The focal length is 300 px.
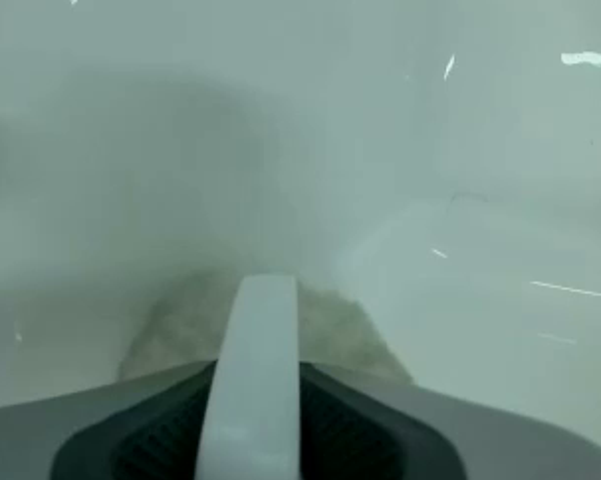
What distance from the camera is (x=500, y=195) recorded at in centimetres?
32.9

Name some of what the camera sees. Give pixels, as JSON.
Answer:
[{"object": "white band", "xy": [248, 369]}, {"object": "pale fuzzy cloth", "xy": [342, 330]}]

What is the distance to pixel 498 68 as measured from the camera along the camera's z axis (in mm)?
340

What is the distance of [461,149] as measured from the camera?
13.88 inches

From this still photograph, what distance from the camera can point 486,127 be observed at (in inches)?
13.45

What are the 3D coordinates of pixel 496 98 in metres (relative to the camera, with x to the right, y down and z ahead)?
(0.264, -0.181, 0.339)

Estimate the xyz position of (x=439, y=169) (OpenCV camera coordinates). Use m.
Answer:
(0.176, -0.086, 0.359)

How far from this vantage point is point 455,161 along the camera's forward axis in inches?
13.91

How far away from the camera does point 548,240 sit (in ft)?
0.990

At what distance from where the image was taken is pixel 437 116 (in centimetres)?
36.7

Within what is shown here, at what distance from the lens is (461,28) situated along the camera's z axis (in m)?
0.366
